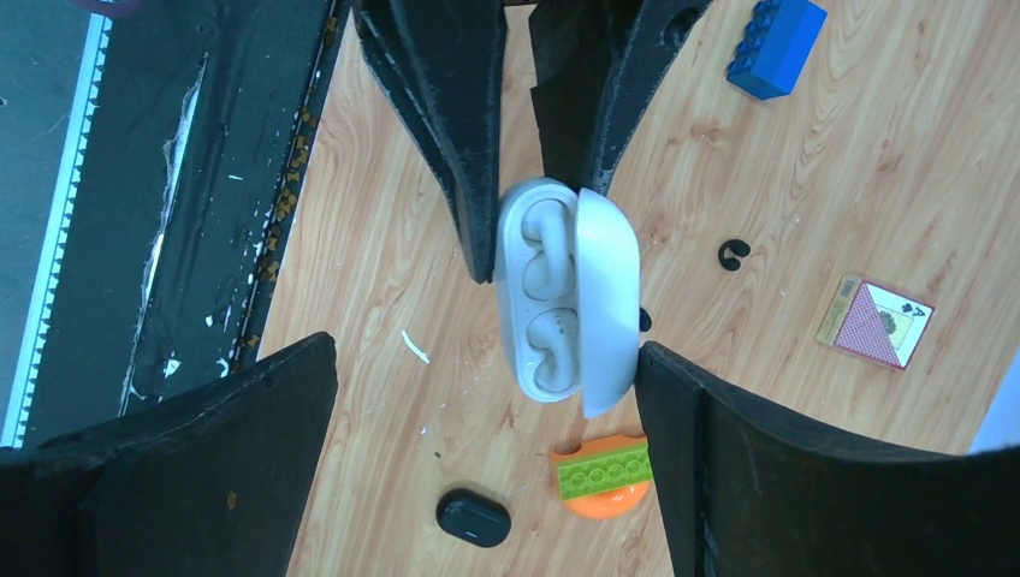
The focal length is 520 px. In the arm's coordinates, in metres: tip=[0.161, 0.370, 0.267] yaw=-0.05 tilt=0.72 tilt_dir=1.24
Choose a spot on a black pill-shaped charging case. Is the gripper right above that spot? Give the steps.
Black pill-shaped charging case: pixel (473, 517)
Where the gripper would land: (421, 248)
Error right in the picture ~ 0.032 m
Error up in the picture ~ -0.220 m
Picture right, in the arm's axes = (cos(yaw), sin(yaw)) = (cos(-0.05), sin(-0.05)) = (0.999, -0.050)
Picture up, in the arm's axes = (-sin(yaw), cos(yaw)) = (0.050, 0.999)
Move = error right * picture right + error up * picture up = 0.032 * (0.999, -0.050) + (-0.220) * (0.050, 0.999) = (0.021, -0.221) m
New position = tip + move = (0.161, 0.370) + (0.021, -0.221) = (0.182, 0.149) m
Distance to move = sqrt(0.021**2 + (-0.221)**2) = 0.222 m
Lined up (within 0.02 m)? 0.222 >= 0.02, so no
